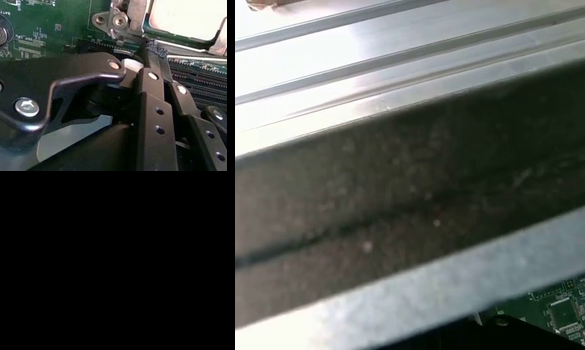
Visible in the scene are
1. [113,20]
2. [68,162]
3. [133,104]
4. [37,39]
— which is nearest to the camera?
[68,162]

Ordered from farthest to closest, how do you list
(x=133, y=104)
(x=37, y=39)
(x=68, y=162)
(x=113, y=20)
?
(x=37, y=39), (x=113, y=20), (x=133, y=104), (x=68, y=162)

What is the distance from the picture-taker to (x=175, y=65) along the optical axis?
164 millimetres

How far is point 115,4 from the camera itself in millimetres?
142

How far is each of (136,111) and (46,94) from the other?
3.2 cm

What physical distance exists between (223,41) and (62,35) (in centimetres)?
9.8

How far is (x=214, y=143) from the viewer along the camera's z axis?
3.52 inches

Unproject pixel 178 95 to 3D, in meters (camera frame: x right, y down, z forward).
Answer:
(0.030, 0.004, 0.118)

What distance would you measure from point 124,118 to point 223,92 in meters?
0.093

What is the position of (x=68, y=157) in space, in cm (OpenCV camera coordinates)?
(-1.2, 1.9, 7.0)

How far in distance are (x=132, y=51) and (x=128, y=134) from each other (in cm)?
8.5

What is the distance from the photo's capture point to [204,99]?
174mm

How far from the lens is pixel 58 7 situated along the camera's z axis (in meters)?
0.155

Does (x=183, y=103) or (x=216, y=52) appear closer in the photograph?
(x=183, y=103)

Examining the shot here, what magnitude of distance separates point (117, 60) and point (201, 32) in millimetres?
56

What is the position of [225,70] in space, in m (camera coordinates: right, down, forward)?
(0.072, -0.010, 0.161)

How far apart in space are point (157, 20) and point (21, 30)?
8.8cm

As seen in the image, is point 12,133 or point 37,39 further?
point 37,39

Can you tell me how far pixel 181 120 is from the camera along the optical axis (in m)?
0.105

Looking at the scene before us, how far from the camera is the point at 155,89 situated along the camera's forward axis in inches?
4.28

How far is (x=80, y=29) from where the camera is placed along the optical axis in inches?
6.34

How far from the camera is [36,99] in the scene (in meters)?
0.078

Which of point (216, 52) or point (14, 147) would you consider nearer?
point (14, 147)
